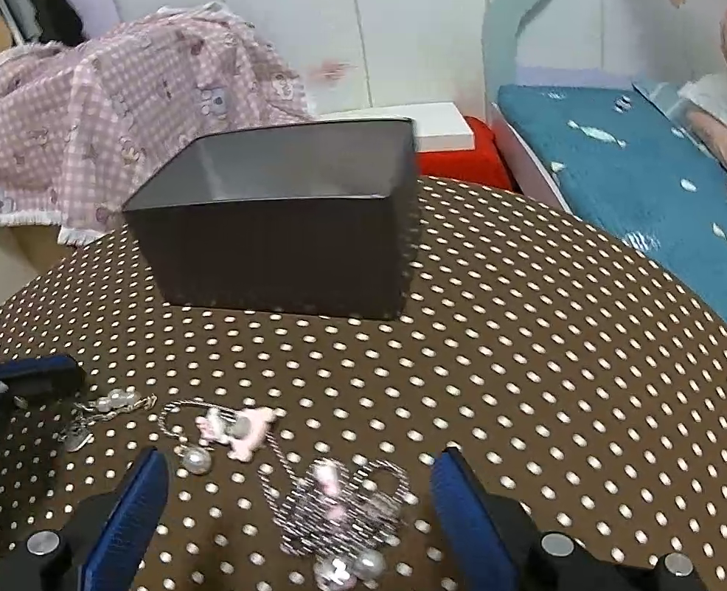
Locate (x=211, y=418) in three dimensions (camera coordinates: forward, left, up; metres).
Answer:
(0.177, 0.063, -0.051)

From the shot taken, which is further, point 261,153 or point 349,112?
point 349,112

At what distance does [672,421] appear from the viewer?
160 millimetres

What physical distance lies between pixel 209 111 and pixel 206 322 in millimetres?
928

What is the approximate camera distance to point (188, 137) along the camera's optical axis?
3.002 ft

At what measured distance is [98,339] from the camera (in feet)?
0.79

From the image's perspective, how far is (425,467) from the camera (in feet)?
0.54

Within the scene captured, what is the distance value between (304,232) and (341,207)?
22 millimetres

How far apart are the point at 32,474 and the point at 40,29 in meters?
1.36

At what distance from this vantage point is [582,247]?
0.828ft

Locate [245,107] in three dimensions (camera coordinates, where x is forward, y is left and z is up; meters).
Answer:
(1.061, 0.282, 0.483)

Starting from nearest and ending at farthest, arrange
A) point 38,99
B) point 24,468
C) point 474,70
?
point 24,468 → point 38,99 → point 474,70

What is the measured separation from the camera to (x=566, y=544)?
72mm

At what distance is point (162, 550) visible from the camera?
14.3cm

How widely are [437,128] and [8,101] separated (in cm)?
106.3

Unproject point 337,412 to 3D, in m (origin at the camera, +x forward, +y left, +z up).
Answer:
(0.188, 0.011, -0.049)

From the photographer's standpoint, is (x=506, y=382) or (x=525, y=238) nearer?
(x=506, y=382)

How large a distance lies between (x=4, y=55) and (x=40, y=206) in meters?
0.47

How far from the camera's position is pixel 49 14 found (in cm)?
91.9

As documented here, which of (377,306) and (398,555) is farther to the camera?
(377,306)

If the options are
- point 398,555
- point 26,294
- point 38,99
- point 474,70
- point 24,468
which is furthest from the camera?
point 474,70

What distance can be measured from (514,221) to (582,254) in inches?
2.00

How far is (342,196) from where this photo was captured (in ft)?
0.60
